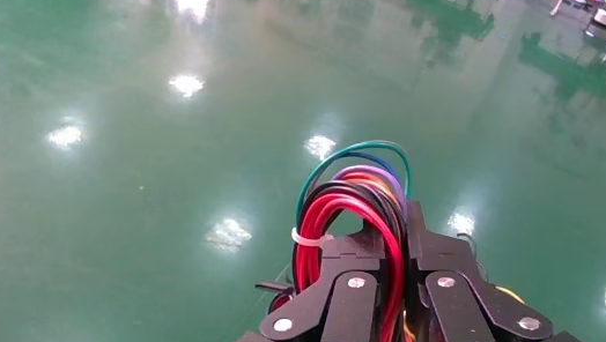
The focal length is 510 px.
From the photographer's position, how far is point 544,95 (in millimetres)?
3590

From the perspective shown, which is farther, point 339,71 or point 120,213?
point 339,71

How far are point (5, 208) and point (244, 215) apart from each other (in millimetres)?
717

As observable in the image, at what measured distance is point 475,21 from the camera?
15.367 feet

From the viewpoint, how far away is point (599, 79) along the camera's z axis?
4.31 metres

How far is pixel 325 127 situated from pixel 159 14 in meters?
1.23

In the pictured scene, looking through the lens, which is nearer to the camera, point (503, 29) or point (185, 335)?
point (185, 335)

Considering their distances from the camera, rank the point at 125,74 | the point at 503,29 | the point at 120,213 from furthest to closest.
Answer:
1. the point at 503,29
2. the point at 125,74
3. the point at 120,213

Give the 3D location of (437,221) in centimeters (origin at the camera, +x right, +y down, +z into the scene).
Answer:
(58.2, 21.7, 211.7)

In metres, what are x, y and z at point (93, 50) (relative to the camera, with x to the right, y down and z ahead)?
(-0.950, -0.547, 2.470)

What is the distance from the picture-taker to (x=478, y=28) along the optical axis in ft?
14.76

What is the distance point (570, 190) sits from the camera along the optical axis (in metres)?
2.60

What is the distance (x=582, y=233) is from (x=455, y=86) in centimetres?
140.7

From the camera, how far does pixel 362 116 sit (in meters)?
2.68

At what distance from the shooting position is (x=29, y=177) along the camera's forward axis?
1.74 metres

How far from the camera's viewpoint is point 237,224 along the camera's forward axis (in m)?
1.76

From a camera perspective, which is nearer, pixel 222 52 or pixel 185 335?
pixel 185 335

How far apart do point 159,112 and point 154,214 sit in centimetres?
62.6

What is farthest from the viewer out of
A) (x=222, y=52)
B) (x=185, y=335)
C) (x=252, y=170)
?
(x=222, y=52)

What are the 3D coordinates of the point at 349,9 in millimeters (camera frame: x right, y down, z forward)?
(384, -1275, 4094)

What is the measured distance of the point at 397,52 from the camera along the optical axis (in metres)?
3.59

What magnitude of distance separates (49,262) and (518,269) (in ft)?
5.53

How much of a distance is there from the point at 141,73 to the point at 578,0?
6126 millimetres
